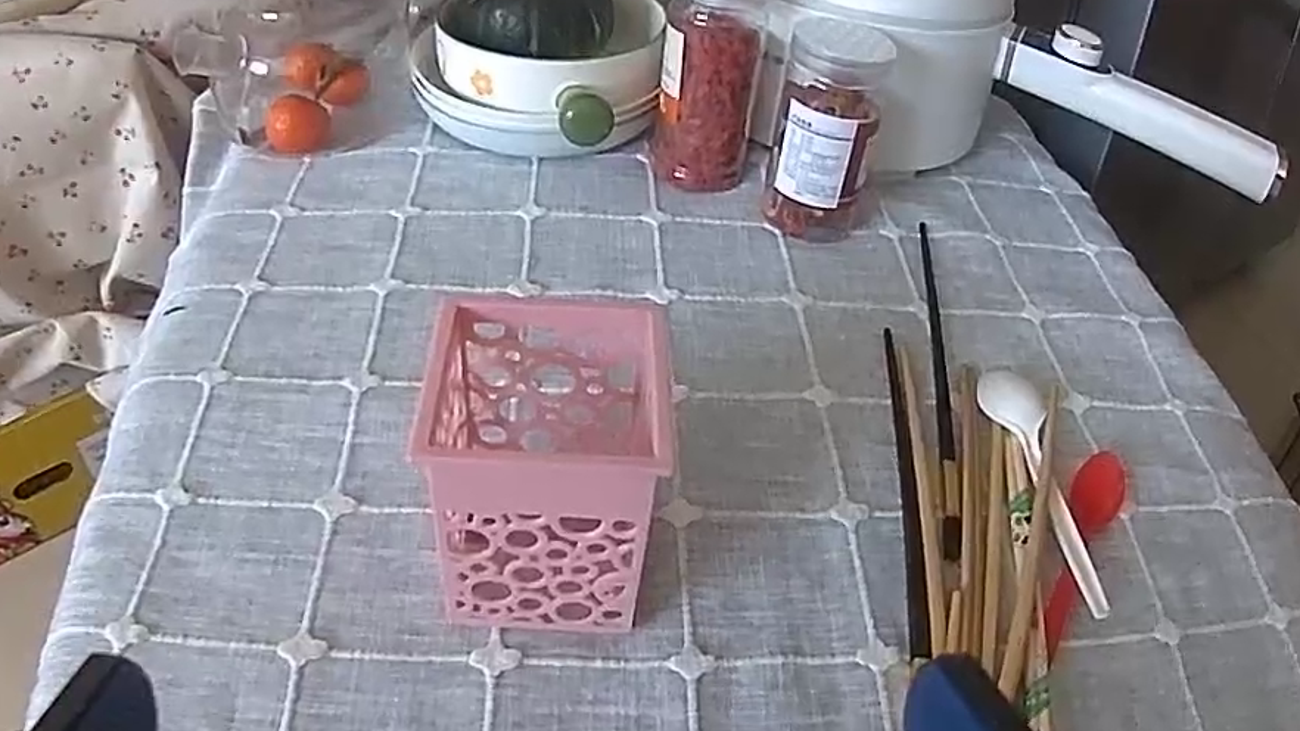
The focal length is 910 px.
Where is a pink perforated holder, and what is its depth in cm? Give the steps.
Pixel: (546, 404)
Edge pixels: (533, 626), (548, 298)
Apparent size = sqrt((548 - 533)^2 + (626 - 298)^2) = 328 px
True size: about 11.7 cm
Distance = focal length * true size / apparent size = 910 * 11.7 / 328 = 32.5 cm
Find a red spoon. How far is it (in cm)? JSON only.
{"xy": [1101, 484], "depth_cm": 35.9}
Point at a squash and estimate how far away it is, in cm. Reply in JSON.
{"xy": [546, 5], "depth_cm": 51.1}
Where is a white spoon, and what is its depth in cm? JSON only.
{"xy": [1004, 391], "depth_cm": 40.1}
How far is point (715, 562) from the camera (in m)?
0.350
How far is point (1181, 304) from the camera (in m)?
0.907
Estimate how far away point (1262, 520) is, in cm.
34.4
